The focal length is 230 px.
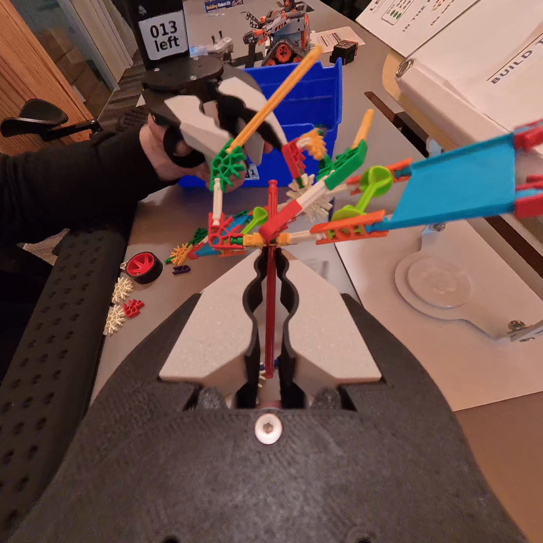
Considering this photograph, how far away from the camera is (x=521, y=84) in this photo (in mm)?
123

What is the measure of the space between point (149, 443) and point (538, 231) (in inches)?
6.79

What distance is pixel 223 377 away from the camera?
0.216ft

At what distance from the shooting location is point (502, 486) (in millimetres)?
169

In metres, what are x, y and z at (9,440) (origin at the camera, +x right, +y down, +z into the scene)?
(-0.244, 0.158, 0.212)

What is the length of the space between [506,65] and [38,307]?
0.487m

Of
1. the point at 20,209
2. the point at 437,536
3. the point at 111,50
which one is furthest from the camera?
the point at 111,50

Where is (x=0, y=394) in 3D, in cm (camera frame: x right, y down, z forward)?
(-28.3, 12.8, 23.8)

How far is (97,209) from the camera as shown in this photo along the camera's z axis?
352 millimetres

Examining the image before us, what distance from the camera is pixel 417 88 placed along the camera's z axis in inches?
5.82

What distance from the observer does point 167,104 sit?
0.188m

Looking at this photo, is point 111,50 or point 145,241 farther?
point 111,50

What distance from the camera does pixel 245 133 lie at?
153mm

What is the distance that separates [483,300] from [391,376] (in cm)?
25.4

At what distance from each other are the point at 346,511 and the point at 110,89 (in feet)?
15.584

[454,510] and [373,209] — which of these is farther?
[373,209]

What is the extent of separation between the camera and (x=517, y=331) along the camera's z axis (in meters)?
0.197
